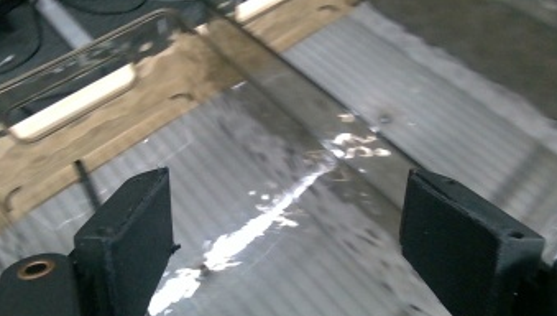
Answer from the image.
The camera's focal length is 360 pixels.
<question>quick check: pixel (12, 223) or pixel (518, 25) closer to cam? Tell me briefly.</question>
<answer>Of the two, pixel (12, 223) and pixel (518, 25), the one nearest the camera is pixel (12, 223).</answer>
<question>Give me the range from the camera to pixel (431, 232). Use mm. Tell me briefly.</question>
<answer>Seen from the camera, pixel (431, 232) lies at a depth of 89 millimeters.</answer>
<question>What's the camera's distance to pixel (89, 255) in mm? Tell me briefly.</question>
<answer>Pixel (89, 255) appears at a camera distance of 63 millimeters.</answer>
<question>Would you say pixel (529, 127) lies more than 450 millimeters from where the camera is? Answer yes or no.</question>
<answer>no</answer>
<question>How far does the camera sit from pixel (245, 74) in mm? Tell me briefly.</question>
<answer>The camera sees pixel (245, 74) at a depth of 201 millimeters.</answer>
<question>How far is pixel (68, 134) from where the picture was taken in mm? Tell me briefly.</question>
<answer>Pixel (68, 134) lies at roughly 231 millimeters from the camera.</answer>
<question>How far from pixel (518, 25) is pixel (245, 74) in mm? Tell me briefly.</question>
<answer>In the real scene, pixel (245, 74) and pixel (518, 25) are separated by 206 millimeters, point to point.</answer>
